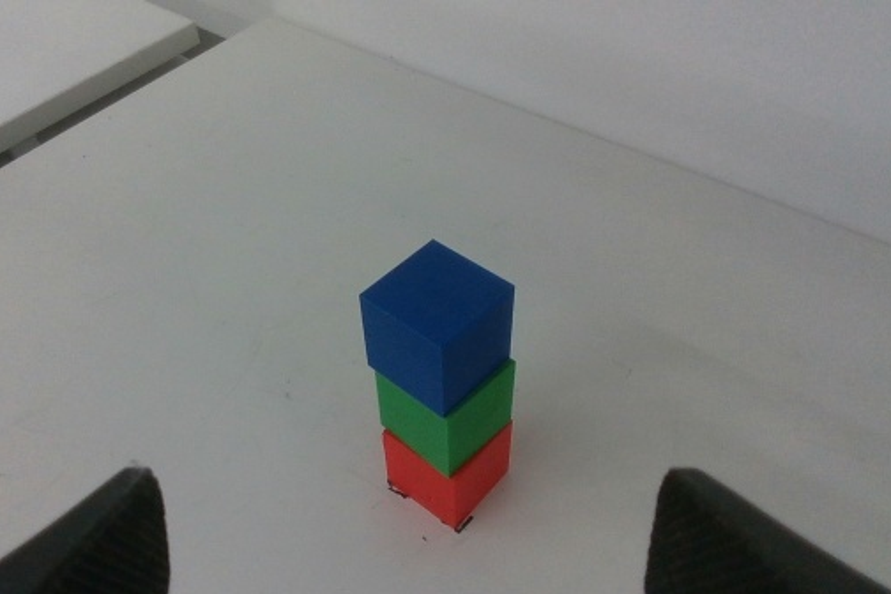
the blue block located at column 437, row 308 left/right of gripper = right
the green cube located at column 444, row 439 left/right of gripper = right
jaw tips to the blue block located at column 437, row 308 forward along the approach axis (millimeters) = 222
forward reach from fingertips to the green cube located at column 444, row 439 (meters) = 0.237
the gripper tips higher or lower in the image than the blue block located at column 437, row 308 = lower
